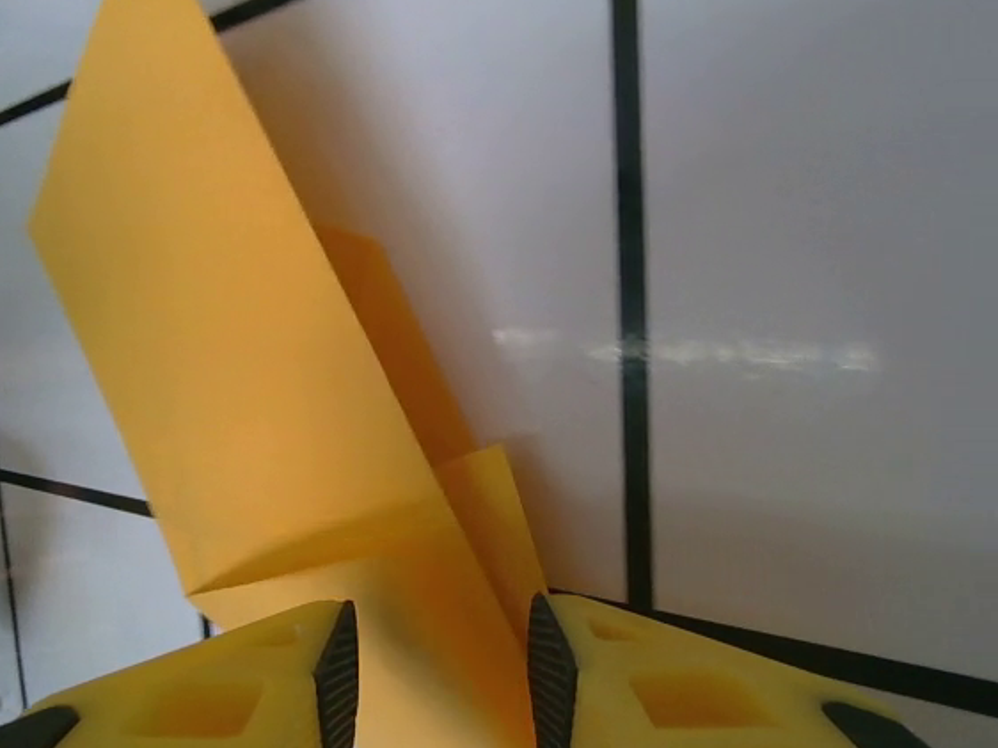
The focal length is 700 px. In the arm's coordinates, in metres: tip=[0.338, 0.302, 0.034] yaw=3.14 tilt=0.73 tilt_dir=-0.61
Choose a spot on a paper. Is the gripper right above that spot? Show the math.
Paper: at (439, 654)
Going straight down, the gripper lands at: (475, 615)
Offset right in the picture ≈ -0.008 m
Offset up in the picture ≈ -0.008 m
Picture right, in the arm's axes = (cos(yaw), sin(yaw)) = (cos(3.14), sin(3.14)) = (-1.000, 0.002)
Picture up, in the arm's axes = (-sin(yaw), cos(yaw)) = (-0.002, -1.000)
Move = offset right · picture right + offset up · picture up = -0.008 · (-1.000, 0.002) + (-0.008) · (-0.002, -1.000) = (0.008, 0.008) m
Target = tip + move = (0.338, 0.302) + (0.008, 0.008) = (0.346, 0.310) m
Distance to move = √(0.008² + 0.008²) = 0.011 m
Lined up (within 0.02 m)? 0.011 < 0.02, so yes
